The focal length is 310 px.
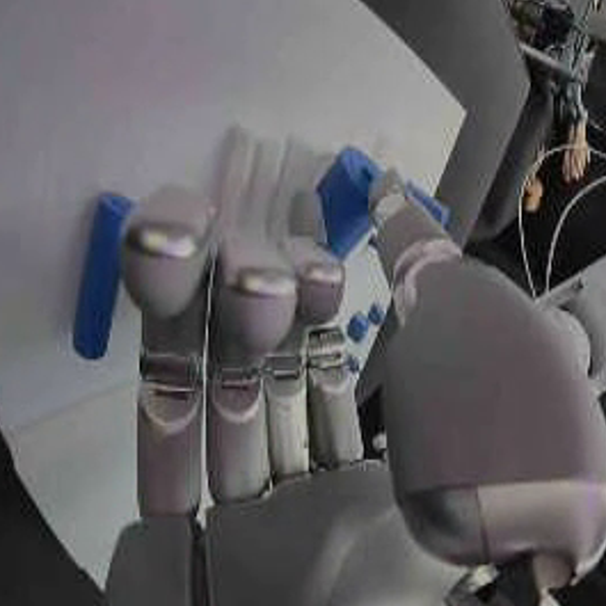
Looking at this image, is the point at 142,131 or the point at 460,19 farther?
the point at 460,19

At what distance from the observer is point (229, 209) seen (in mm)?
145

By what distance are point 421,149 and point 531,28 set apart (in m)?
1.23

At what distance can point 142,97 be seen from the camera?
0.309 ft

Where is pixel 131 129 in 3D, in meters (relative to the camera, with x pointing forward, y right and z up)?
(0.097, -0.064, 0.049)

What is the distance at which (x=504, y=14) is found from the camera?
224 millimetres

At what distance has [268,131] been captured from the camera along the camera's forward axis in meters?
0.14

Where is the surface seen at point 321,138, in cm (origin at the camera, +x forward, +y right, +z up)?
(16.0, 0.9, 7.3)

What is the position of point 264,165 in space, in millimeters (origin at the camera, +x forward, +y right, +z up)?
(145, -20, 53)

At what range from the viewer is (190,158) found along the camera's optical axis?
0.12 m

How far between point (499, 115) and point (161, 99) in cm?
48.1

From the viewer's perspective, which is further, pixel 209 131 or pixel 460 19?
pixel 460 19

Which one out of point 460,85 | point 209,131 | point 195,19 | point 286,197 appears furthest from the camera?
point 460,85

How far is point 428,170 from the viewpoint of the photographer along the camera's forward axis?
273mm

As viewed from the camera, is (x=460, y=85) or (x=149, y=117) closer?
(x=149, y=117)

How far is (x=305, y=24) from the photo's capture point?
4.59 inches

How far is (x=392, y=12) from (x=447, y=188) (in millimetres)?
247

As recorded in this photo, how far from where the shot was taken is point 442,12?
0.552 ft

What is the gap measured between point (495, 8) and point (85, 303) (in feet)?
1.22

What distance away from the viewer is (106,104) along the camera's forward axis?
8.7cm

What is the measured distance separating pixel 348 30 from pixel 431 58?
102 mm

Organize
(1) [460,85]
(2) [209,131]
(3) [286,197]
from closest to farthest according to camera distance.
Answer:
(2) [209,131]
(3) [286,197]
(1) [460,85]
